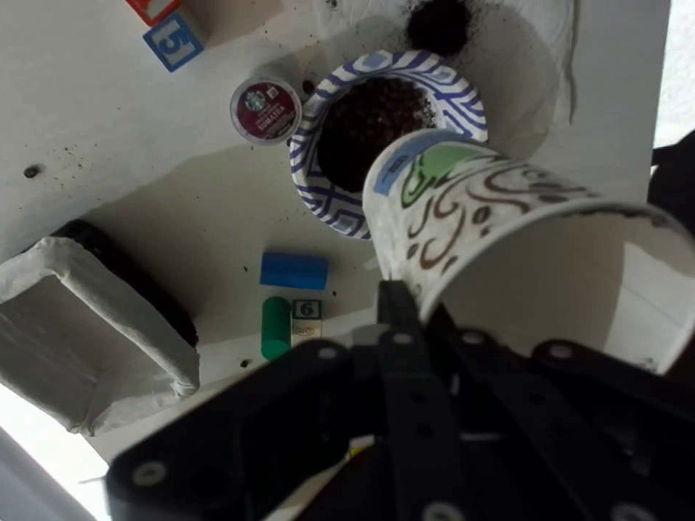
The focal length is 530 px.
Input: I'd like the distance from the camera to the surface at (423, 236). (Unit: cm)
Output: 16.5 centimeters
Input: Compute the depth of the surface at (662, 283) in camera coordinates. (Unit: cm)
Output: 17.6 centimeters
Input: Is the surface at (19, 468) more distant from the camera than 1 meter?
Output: Nope
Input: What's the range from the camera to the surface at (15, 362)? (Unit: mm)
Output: 453 millimeters
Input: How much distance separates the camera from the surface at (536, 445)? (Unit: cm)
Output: 8.8 centimeters
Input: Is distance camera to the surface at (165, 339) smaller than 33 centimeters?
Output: Nope
